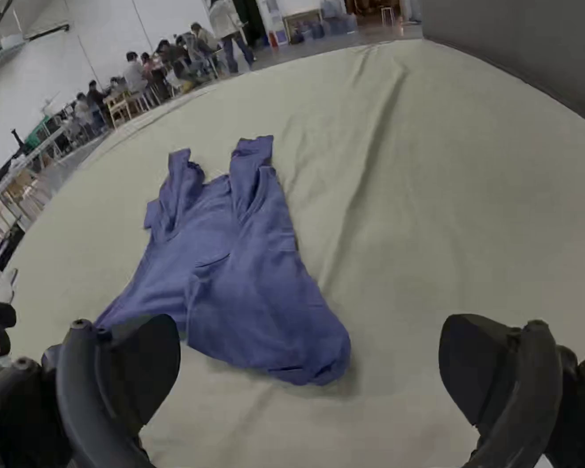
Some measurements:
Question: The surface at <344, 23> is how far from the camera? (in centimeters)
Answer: About 424.9 cm.

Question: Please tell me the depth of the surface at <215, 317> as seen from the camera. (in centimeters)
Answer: About 23.0 cm.

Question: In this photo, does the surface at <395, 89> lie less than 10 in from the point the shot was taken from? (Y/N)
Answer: N.

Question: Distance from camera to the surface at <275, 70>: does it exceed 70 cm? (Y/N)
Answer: Y.

